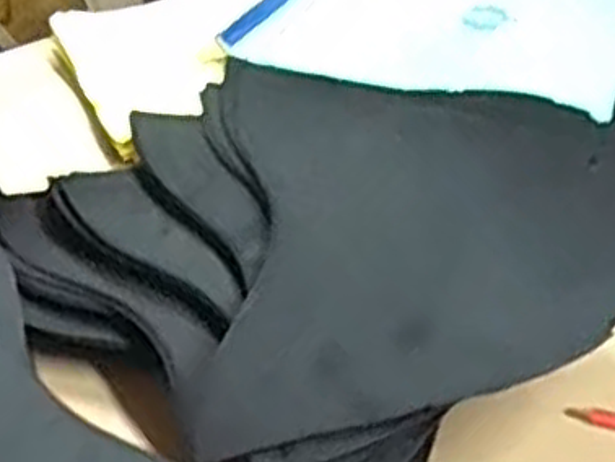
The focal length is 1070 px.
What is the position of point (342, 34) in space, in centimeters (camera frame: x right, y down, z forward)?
(2.5, -14.3, 78.3)

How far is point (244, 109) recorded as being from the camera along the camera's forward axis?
0.616m

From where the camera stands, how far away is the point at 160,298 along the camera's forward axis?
1.838 feet

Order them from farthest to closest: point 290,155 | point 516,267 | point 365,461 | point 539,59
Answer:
point 539,59 > point 290,155 > point 516,267 > point 365,461

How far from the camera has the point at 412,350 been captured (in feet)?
1.670

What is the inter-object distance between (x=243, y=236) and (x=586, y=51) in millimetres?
328

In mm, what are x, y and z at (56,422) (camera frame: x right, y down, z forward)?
(-115, 88, 482)

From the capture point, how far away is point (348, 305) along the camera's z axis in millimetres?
527

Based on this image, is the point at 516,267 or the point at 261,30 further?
the point at 261,30

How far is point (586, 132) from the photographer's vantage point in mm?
596

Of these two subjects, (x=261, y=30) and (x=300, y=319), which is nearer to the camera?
(x=300, y=319)

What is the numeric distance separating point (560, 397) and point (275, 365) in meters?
0.180

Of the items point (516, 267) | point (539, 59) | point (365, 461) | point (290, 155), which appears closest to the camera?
point (365, 461)

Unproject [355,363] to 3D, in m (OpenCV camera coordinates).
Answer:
(0.022, 0.062, 0.506)

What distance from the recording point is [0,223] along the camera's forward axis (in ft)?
1.918

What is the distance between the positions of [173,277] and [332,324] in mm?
91

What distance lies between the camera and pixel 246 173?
59.0 cm

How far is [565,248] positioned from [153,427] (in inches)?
9.12

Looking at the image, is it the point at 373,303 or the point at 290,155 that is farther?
the point at 290,155

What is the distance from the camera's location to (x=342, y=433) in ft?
1.591

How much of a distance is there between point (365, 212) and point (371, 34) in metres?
0.260

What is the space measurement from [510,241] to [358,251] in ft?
0.246

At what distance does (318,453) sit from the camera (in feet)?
1.578
